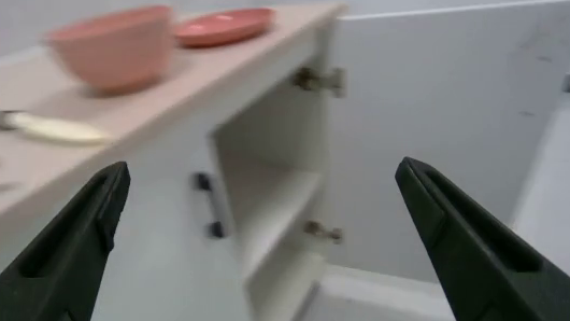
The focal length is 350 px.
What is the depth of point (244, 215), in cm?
77.8
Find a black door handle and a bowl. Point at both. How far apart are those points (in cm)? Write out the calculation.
Black door handle: at (202, 181), depth ≈ 45.2 cm
Bowl: at (114, 47), depth ≈ 38.2 cm
Offset across the image ≈ 16.8 cm
Depth offset = 45.2 − 38.2 = 7.0 cm
Total distance = √(offset across the image² + depth offset²) = √(16.8² + 7.0²) = 18.2 cm
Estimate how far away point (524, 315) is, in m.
0.07
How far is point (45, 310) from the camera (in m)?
0.07
